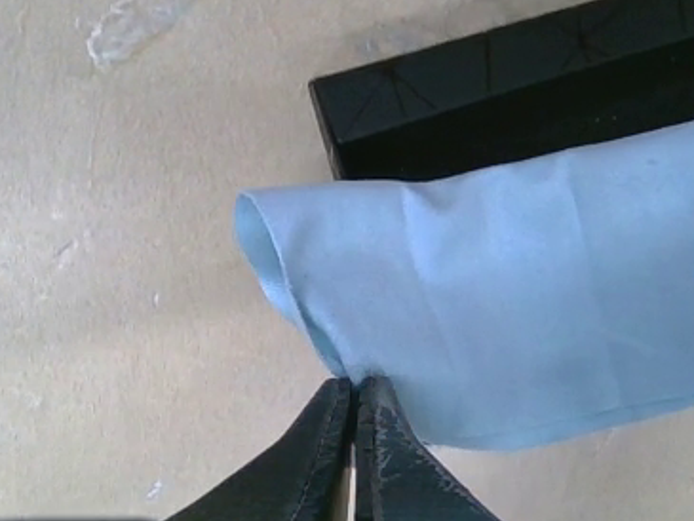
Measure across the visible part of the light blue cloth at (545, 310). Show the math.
Real size ≈ 6.3 cm
Edges: (520, 161), (567, 437)
Size in the image = √((567 − 520)² + (437 − 161)²) = 280 px
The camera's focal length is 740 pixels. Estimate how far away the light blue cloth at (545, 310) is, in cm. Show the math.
Distance from the camera = focal length × real size / size in the image = 740 × 6.3 / 280 = 16.6 cm
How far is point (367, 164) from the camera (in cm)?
19.9
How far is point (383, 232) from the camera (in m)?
0.15
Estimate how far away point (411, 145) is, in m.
0.20
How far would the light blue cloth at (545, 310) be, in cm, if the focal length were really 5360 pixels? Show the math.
Distance from the camera = focal length × real size / size in the image = 5360 × 6.3 / 280 = 120.6 cm
